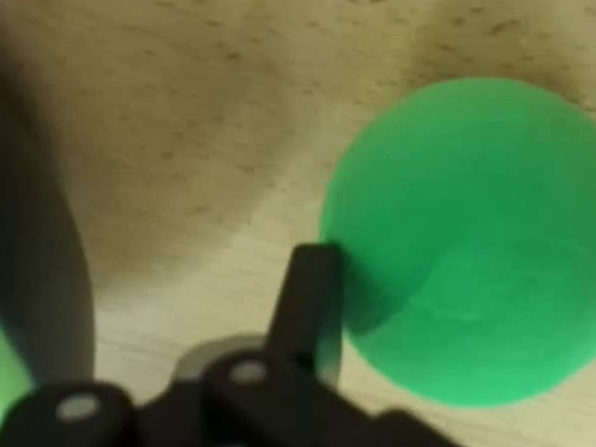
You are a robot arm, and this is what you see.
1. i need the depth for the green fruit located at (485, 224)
5.6in
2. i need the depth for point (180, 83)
8.0in
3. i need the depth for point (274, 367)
4.4in
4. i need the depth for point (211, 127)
8.2in
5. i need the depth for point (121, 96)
8.2in
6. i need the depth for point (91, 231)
9.3in
